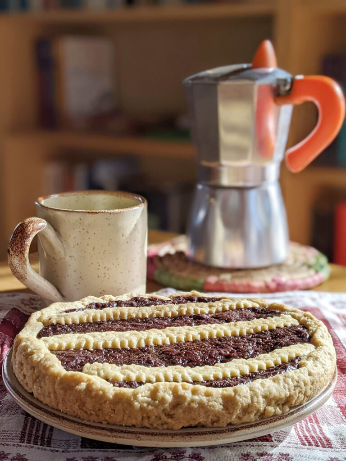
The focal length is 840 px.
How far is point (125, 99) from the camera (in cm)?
180.3
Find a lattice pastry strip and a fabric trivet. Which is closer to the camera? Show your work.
Lattice pastry strip: at (163, 335), depth: about 57.1 cm
Fabric trivet: at (234, 280), depth: about 78.7 cm
Comparison: 57.1 < 78.7
Closer: lattice pastry strip
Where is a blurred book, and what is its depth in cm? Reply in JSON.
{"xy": [75, 80], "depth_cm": 169.1}
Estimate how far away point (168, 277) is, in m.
0.798
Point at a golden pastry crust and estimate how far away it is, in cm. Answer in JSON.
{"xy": [176, 379], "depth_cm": 52.3}
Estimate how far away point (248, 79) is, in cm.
76.0
